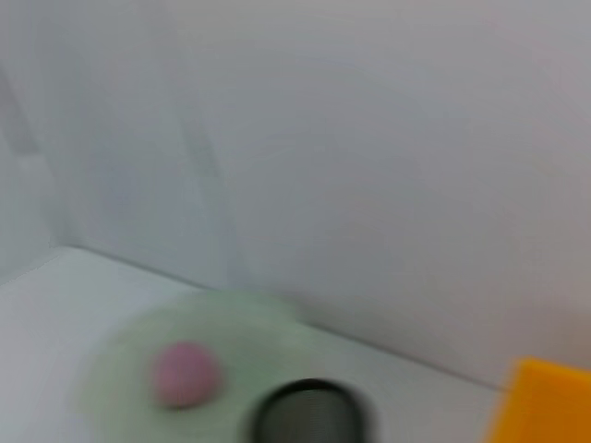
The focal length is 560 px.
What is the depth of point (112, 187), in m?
0.782
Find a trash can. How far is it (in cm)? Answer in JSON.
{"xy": [545, 406], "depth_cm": 36.0}
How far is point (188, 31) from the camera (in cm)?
52.8
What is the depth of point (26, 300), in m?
0.817
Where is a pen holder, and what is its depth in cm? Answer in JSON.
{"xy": [309, 416], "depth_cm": 39.5}
